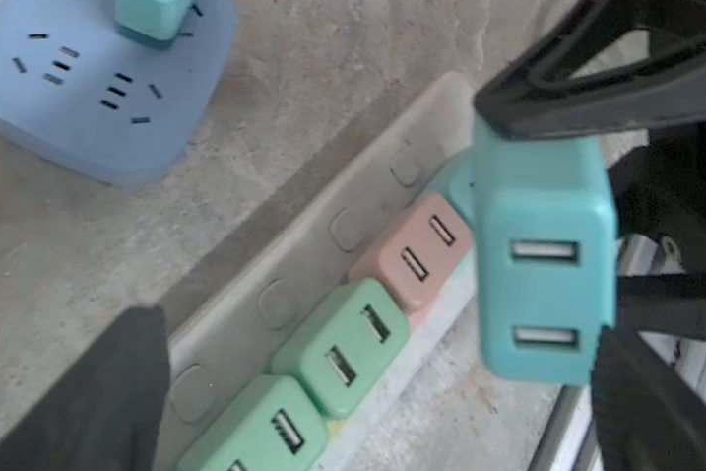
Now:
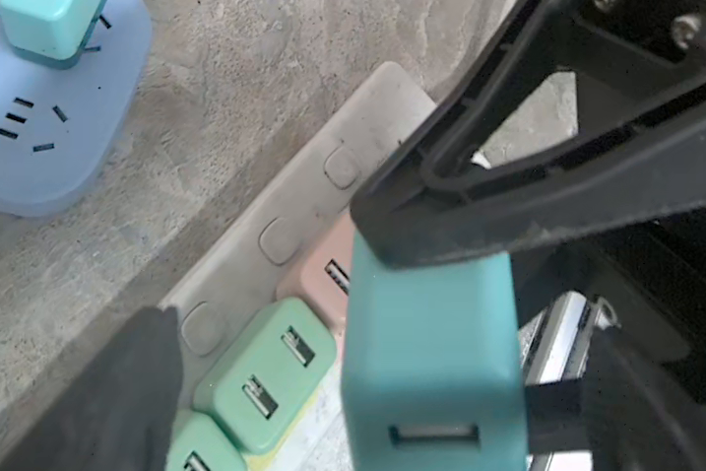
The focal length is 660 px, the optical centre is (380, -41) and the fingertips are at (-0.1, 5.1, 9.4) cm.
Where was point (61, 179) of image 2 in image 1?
[154, 152]
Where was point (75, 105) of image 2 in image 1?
[168, 85]
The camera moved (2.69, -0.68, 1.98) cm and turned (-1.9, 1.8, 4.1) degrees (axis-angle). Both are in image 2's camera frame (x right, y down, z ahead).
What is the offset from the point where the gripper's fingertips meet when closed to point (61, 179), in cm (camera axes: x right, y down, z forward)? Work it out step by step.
Match in image 1: (154, 152)
Lens distortion: small
Corrected for the turn = (154, 152) rotated by (1.9, -1.8, -4.1) degrees = (147, 147)
Shift in x = 147 - 61 = 86 px
Pixels from centre = 147 - 380 = -233 px
Depth = (focal length * move right - pixels from centre * move ahead) / shift = (660 * 2.69 - (-233) * 1.98) / 86 = (1775.4 - (-461.34)) / 86 = 2236.74 / 86 = 26.0 cm
Right of the camera ~ -12.5 cm
Down from the camera ~ 8.0 cm
From the fingertips = (right, down, depth) - fingertips = (-12.5, 8.0, 26.0) - (-0.1, 5.1, 9.4) = (-12.4, 2.9, 16.6) cm
Is that point where the fingertips would close? no
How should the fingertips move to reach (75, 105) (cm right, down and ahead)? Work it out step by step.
Match in image 1: (168, 85)
Lens distortion: small
Corrected for the turn = (168, 85) rotated by (1.9, -1.8, -4.1) degrees = (155, 79)
Shift in x = 155 - 75 = 80 px
Pixels from centre = 155 - 380 = -225 px
Depth = (focal length * move right - pixels from centre * move ahead) / shift = (660 * 2.69 - (-225) * 1.98) / 80 = (1775.4 - (-445.5)) / 80 = 2220.9 / 80 = 27.8 cm
Right of the camera ~ -12.9 cm
Down from the camera ~ 5.7 cm
From the fingertips = (right, down, depth) - fingertips = (-12.9, 5.7, 27.8) - (-0.1, 5.1, 9.4) = (-12.8, 0.6, 18.4) cm
Is that point where the fingertips would close? no
